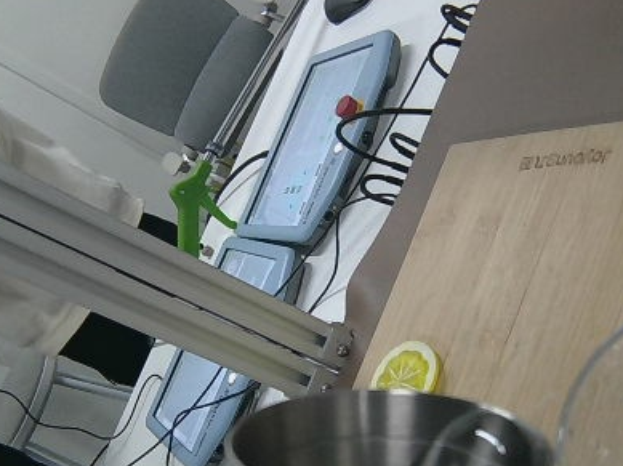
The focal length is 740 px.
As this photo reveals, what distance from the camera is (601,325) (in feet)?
1.267

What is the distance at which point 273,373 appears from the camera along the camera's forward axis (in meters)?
0.550

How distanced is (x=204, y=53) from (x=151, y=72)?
16.8cm

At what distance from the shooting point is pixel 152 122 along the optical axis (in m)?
2.216

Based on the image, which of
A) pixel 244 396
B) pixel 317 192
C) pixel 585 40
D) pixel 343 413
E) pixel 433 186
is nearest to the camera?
pixel 343 413

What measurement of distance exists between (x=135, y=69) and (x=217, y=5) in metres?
0.305

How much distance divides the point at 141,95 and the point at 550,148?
1.846 meters

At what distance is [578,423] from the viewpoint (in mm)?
160

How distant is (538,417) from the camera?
1.279 ft

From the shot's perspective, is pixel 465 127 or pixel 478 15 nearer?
pixel 465 127

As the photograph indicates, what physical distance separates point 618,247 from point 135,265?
299mm

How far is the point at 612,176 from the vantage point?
42.8cm

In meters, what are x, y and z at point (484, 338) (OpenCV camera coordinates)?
(0.105, 0.064, 0.449)

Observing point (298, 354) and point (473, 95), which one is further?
point (473, 95)

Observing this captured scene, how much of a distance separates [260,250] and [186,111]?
1.298 metres

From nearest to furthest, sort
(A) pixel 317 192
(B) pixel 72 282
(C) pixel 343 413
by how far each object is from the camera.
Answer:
(C) pixel 343 413, (B) pixel 72 282, (A) pixel 317 192

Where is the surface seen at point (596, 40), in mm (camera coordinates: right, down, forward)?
(195, -131, 521)

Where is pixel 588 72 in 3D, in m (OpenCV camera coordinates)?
(0.187, -0.108, 0.513)

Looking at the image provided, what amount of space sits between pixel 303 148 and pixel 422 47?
207 mm

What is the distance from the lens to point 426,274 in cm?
52.5

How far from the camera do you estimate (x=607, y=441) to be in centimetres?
16.4

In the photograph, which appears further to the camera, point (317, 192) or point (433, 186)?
point (317, 192)

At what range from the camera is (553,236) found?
1.455 ft
